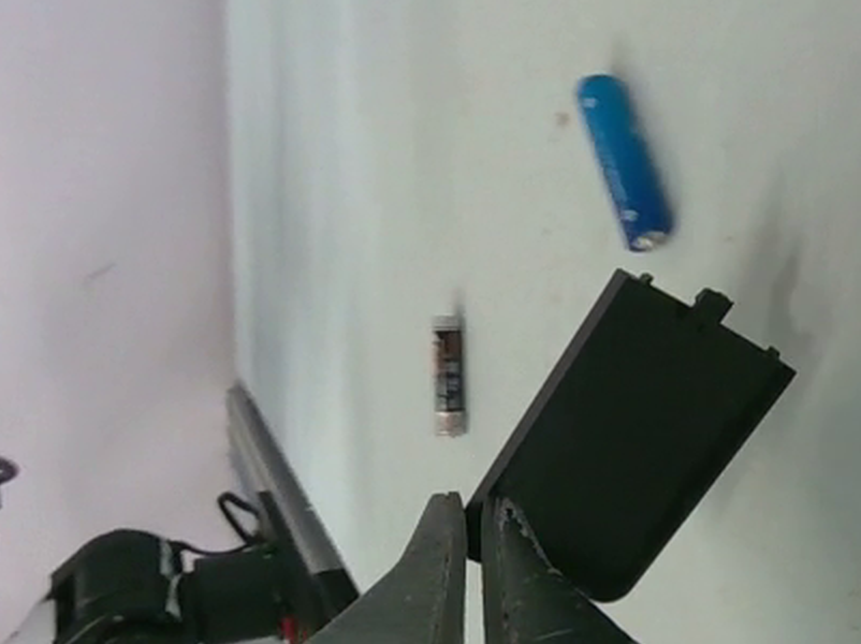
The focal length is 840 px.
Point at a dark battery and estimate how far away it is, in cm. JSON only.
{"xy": [447, 327], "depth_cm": 29.2}
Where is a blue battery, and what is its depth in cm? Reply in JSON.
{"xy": [606, 106], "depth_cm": 19.0}
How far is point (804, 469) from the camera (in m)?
0.154
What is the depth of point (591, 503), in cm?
14.0
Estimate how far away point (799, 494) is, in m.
0.156
